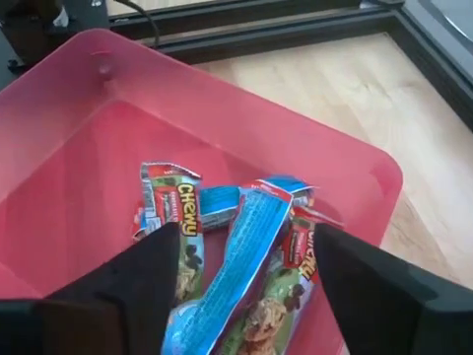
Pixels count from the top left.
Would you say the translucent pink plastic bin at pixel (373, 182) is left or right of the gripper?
Right.
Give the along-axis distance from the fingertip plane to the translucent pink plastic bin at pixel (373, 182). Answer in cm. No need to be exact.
10 centimeters.
